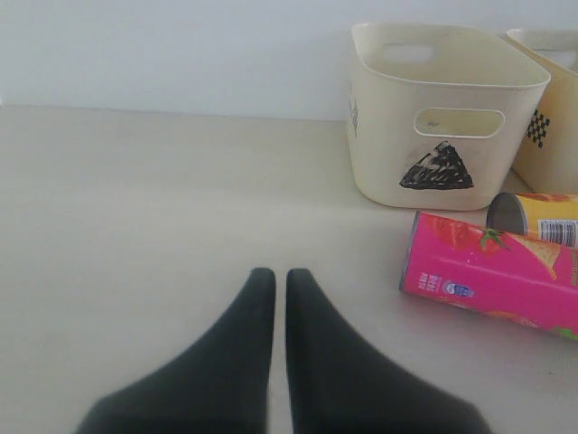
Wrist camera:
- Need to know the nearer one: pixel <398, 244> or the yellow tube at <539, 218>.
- Depth-wise, of pixel <398, 244> and the yellow tube at <539, 218>, the nearer is the yellow tube at <539, 218>.
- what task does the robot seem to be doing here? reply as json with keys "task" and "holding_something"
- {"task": "probably picking up items from the table and sorting them into bins", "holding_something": false}
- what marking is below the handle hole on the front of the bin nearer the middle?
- a black triangle-like shape
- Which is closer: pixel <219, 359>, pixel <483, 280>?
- Of pixel <219, 359> and pixel <483, 280>, the lower depth value goes to pixel <219, 359>.
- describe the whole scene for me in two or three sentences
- a dark two-fingered gripper points out over a mostly empty, pale tabletop. on the right there are two cream bins at the back, with a pink cylinder and a yellow-orange one lying on their sides in front of them. the wall behind is plain and light.
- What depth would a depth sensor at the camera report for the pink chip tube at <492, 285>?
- The pink chip tube at <492, 285> has a depth from the camera of 0.324 m.
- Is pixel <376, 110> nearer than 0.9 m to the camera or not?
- Yes.
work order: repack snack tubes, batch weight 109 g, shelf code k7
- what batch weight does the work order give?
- the batch weight is 109 g.
